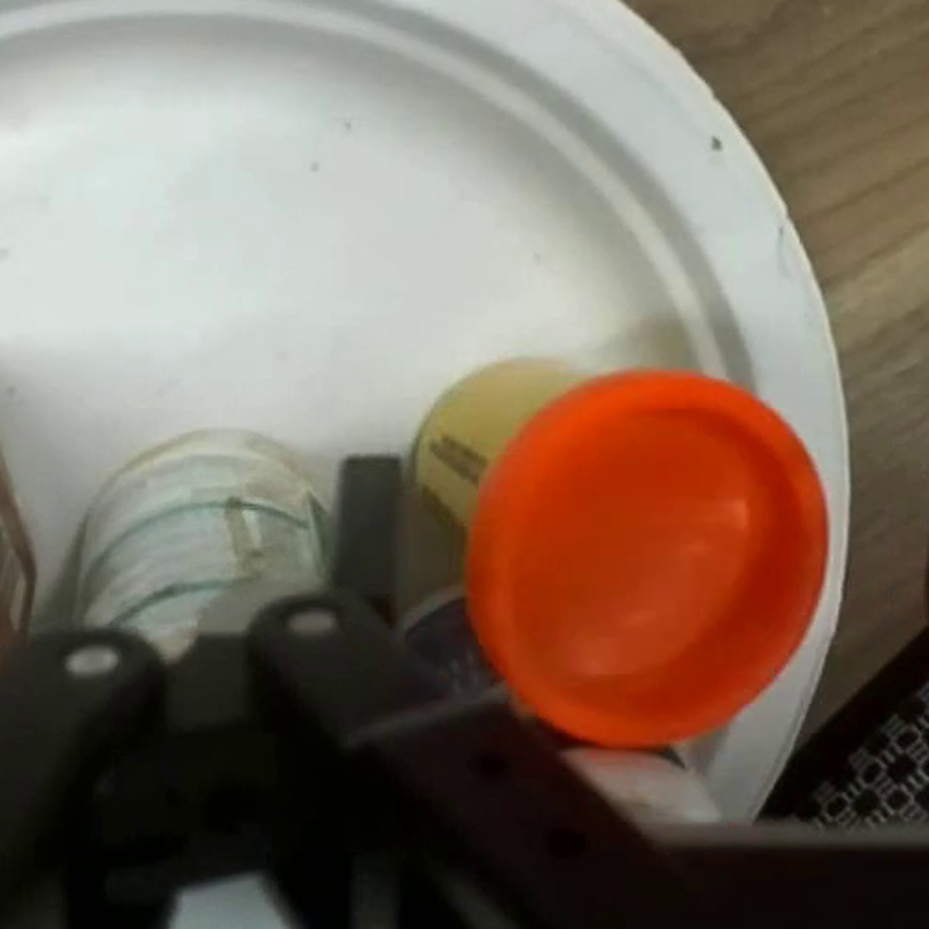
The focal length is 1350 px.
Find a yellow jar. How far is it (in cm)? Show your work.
Position in the image: (651, 556)
Endpoints: (592, 744), (633, 370)
Size in the image = √((633 - 592)² + (744 - 370)²) = 376 px
Actual size ≈ 4.7 cm
Depth = focal length × actual size / size in the image = 1350 × 4.7 / 376 = 16.9 cm
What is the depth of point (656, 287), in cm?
21.9
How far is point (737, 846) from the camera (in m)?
0.10
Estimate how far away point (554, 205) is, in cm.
21.6
